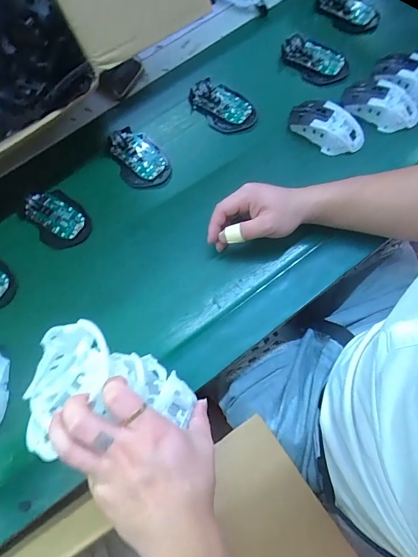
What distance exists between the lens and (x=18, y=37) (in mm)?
402

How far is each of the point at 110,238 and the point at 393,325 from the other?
1.260 ft

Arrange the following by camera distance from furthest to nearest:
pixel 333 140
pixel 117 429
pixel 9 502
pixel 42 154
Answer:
pixel 42 154 > pixel 333 140 > pixel 9 502 > pixel 117 429

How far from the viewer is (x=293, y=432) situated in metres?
0.489

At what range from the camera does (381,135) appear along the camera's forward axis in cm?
54.5

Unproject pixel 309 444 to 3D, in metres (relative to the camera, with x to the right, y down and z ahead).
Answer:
(0.134, 0.223, 0.484)

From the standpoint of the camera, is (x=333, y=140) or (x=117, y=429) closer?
(x=117, y=429)

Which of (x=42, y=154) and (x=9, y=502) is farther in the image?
(x=42, y=154)

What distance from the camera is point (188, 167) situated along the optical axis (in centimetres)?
55.2

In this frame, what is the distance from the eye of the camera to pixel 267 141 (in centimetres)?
55.5

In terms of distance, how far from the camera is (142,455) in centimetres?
27.4

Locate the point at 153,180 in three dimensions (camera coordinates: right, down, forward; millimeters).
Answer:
(-84, -149, 546)

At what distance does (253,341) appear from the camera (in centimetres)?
47.3

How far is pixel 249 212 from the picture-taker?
18.00 inches

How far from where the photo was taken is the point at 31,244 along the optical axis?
52.8cm

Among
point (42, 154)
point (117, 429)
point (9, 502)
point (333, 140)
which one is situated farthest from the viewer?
point (42, 154)

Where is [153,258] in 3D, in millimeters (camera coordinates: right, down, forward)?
(-80, -29, 521)

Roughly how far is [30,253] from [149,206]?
0.184 meters

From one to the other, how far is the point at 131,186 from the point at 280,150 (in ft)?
0.770

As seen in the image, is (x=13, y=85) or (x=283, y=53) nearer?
(x=13, y=85)

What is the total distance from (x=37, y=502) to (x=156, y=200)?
42.0 centimetres

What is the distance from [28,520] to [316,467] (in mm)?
359

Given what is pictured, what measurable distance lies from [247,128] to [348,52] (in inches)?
8.23
